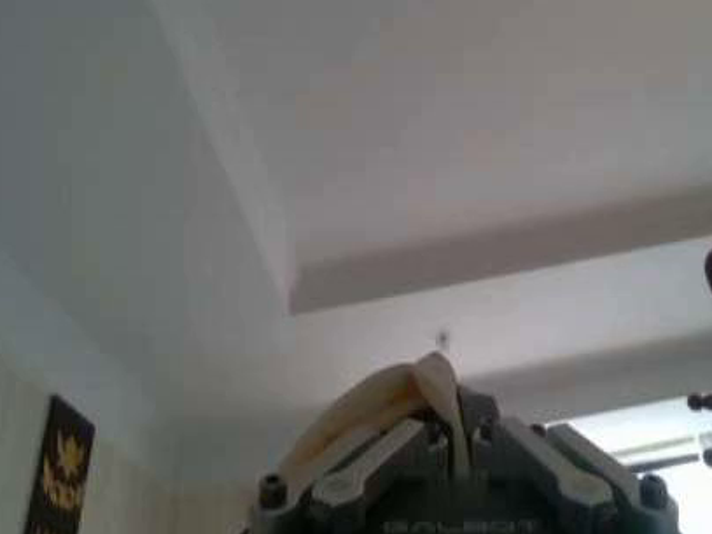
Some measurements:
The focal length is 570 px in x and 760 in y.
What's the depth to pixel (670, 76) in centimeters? 199
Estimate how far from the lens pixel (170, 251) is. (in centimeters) 236
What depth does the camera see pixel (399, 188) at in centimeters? 236
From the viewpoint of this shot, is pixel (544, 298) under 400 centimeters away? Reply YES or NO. YES
